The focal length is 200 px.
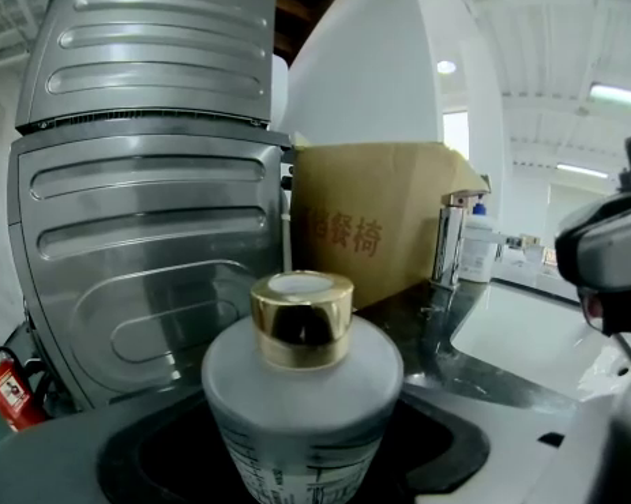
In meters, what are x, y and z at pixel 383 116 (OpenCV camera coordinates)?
(0.371, -0.743, 1.031)

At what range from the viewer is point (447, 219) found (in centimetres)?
34.7

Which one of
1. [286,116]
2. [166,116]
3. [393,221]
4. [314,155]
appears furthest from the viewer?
[286,116]

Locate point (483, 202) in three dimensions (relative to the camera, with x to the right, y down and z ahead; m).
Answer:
(0.371, -0.123, 0.398)

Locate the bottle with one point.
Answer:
(299, 413)

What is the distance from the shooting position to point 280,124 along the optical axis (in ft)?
5.56

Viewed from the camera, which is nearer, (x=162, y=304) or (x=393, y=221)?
(x=162, y=304)

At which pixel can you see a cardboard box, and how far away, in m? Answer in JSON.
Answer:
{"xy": [386, 234], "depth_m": 0.483}

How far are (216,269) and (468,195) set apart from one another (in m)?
0.47

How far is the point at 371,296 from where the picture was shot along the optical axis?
525mm

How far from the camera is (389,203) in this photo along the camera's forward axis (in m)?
0.47

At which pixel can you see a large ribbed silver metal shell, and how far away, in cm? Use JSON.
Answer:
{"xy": [145, 213], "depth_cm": 27.3}

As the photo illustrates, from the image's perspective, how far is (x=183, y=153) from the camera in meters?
0.30

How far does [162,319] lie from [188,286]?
7.9cm

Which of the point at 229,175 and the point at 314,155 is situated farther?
the point at 314,155

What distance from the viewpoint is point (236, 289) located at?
1.317 feet

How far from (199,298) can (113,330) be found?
0.17 m

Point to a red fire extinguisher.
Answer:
[3, 388]

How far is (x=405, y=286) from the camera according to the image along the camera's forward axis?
47.1 centimetres

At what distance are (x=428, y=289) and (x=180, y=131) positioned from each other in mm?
512

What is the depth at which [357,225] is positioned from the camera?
531 millimetres
